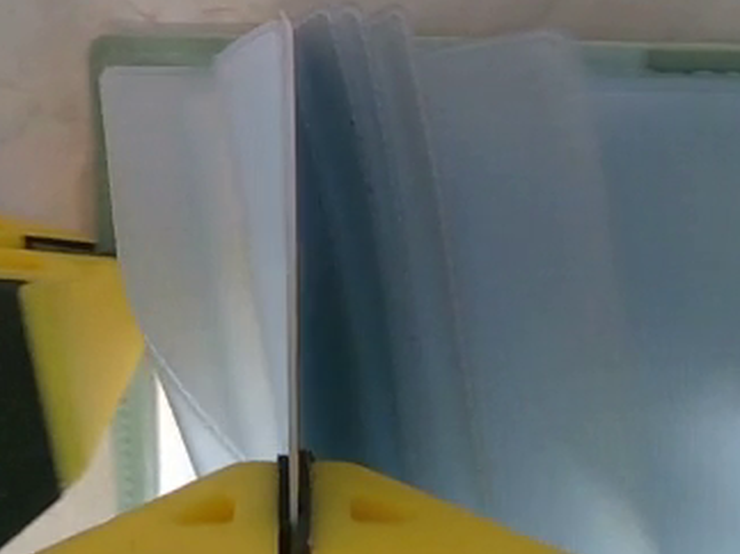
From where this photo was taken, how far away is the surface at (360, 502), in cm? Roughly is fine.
8 cm
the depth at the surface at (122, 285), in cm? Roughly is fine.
16 cm
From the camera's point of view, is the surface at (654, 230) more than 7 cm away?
yes
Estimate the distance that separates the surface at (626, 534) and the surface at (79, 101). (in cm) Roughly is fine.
12 cm
